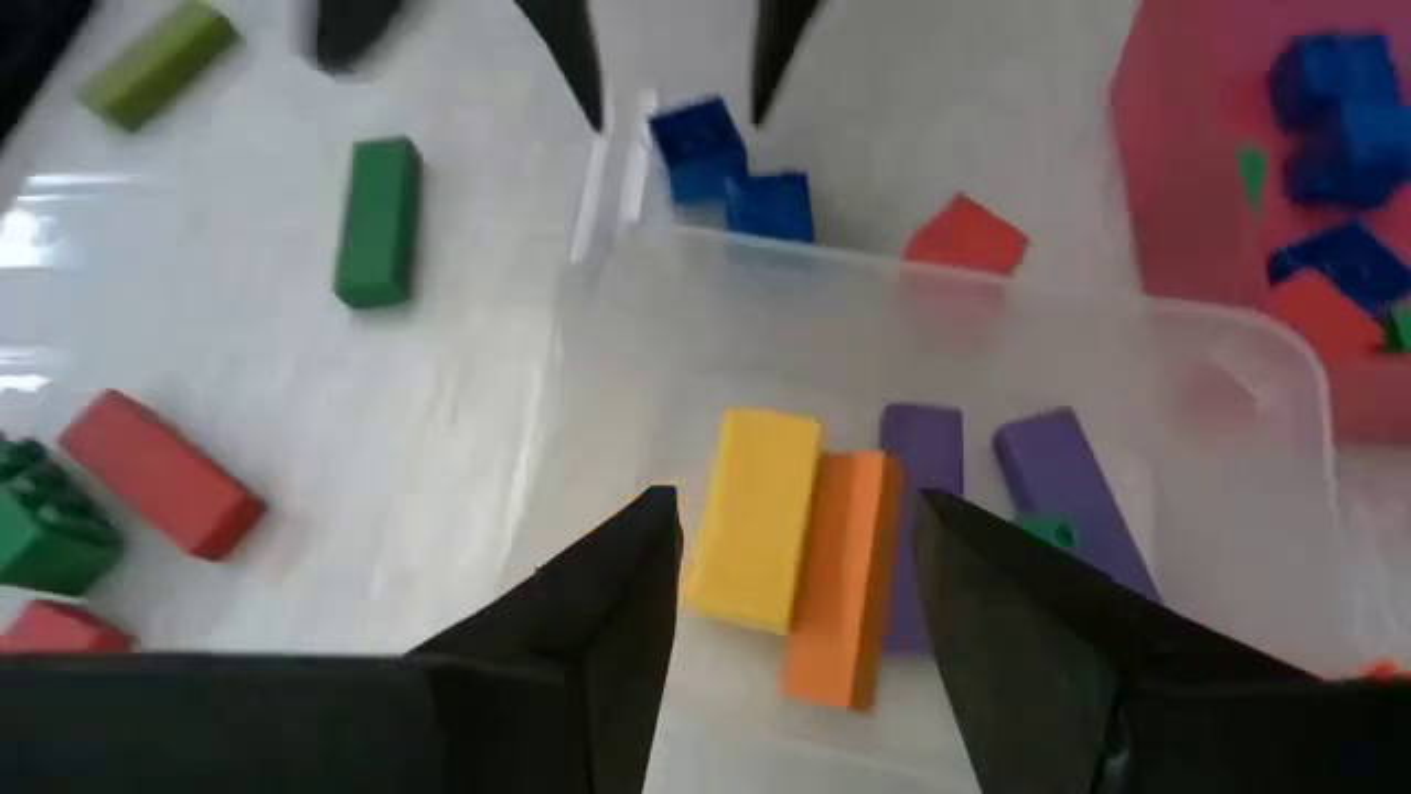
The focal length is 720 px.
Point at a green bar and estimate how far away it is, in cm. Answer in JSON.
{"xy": [378, 217], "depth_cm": 27.9}
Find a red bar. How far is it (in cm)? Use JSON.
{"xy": [162, 473], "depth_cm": 24.0}
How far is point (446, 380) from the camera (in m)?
0.265
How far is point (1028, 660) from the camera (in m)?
0.071
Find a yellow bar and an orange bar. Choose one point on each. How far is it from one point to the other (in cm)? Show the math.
Yellow bar: at (750, 519), depth ≈ 20.0 cm
Orange bar: at (841, 578), depth ≈ 19.6 cm
Offset in the image plane ≈ 2.9 cm
Depth offset = 20.0 - 19.6 = 0.4 cm
Distance = √(offset in the image plane² + depth offset²) = √(2.9² + 0.4²) = 2.9 cm
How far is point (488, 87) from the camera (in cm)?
32.5
